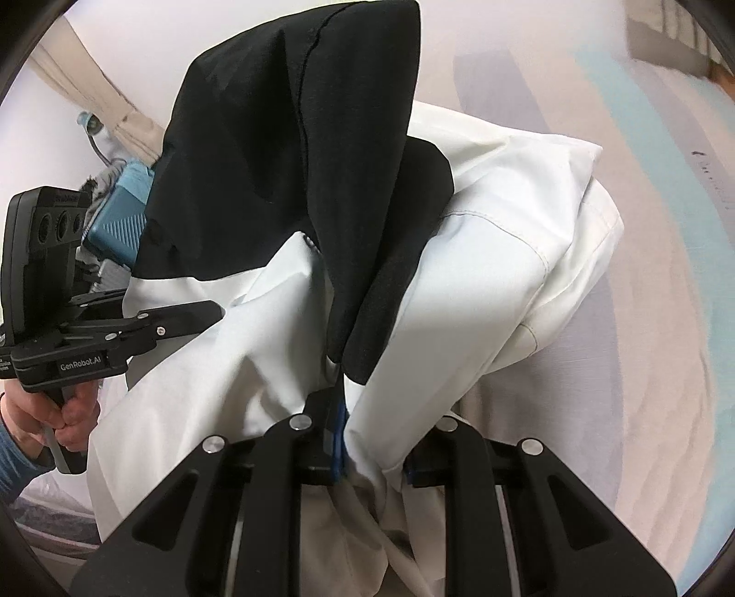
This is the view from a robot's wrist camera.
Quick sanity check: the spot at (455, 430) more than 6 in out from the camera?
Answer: No.
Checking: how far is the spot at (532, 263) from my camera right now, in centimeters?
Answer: 6.8 cm.
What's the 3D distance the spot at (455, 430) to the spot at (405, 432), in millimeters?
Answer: 15 mm.
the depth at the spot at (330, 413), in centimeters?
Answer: 8.4 cm.
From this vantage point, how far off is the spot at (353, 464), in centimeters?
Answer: 7.5 cm.
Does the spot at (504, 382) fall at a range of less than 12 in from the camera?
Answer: Yes.
